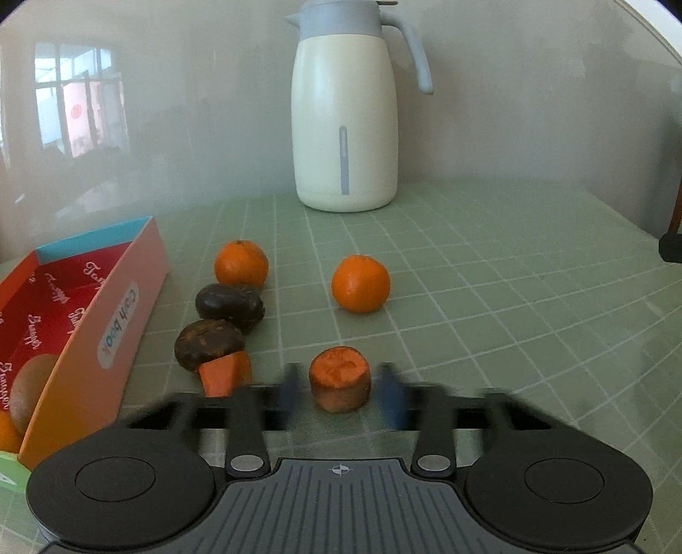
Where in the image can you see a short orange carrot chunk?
[339, 385]

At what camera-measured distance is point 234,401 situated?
0.087 m

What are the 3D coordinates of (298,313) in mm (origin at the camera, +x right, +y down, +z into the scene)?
(-30, 13, 218)

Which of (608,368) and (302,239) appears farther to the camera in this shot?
(302,239)

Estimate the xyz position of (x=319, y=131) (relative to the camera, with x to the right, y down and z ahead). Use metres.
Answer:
(-0.024, -0.175, 0.312)

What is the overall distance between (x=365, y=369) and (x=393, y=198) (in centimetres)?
30.2

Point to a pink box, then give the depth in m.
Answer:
[106,315], 0.150 m

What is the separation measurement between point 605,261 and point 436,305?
0.774 ft

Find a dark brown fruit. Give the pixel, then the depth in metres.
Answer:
(208, 342), 0.159 metres

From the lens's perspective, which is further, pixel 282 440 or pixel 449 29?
pixel 449 29

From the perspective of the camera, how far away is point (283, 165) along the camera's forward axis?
1.432 feet

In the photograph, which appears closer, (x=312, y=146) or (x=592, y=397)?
(x=592, y=397)

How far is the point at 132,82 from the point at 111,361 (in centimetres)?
42.3

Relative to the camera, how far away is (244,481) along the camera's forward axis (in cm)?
5.4

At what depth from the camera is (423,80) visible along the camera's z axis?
0.988ft

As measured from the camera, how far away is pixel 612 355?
0.163m

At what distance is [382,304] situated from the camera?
0.734 ft

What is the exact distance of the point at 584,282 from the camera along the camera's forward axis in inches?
9.31

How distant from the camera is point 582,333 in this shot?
184 mm

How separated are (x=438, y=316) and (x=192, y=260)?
0.760 feet
